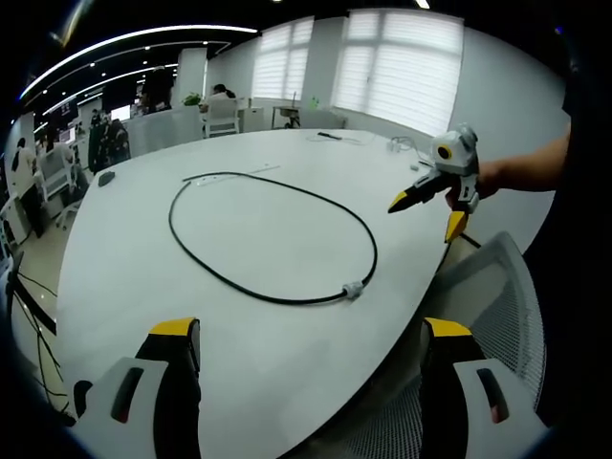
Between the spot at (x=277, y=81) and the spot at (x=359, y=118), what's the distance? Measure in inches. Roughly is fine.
83 in
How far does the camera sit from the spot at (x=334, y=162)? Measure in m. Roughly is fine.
0.82 m
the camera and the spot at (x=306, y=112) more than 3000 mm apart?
nope
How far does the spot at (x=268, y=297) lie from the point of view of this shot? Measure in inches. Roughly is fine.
11 in
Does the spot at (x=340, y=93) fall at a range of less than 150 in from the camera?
yep
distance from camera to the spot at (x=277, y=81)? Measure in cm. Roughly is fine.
324 cm
